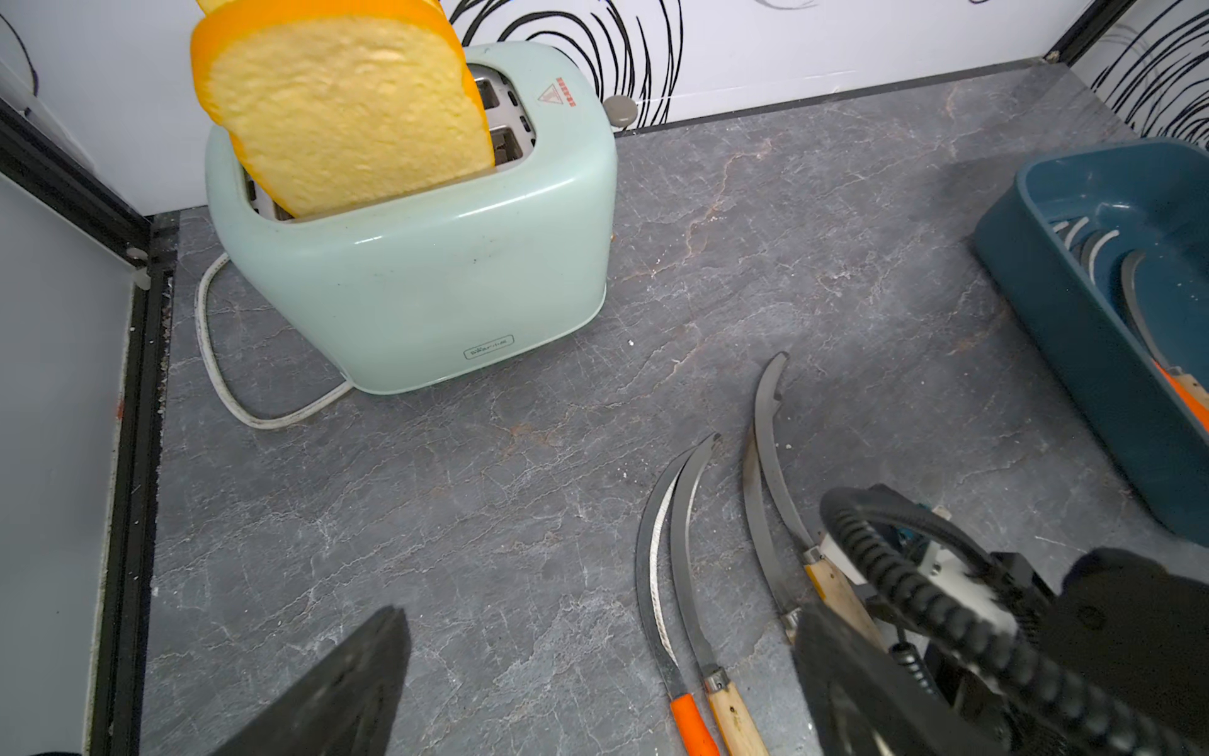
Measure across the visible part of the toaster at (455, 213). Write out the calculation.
True size ≈ 20.4 cm
Edge pixels: (247, 279), (616, 164)
Size in the image = sqrt((616 - 247)^2 + (279 - 164)^2) = 387 px
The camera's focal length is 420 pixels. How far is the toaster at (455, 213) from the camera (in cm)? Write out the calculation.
Depth = focal length * true size / size in the image = 420 * 20.4 / 387 = 22.1 cm
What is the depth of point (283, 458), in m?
0.32
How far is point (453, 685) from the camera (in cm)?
27.8
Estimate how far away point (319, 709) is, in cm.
6.4
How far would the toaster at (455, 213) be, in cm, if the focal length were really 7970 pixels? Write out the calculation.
Depth = focal length * true size / size in the image = 7970 * 20.4 / 387 = 420.1 cm
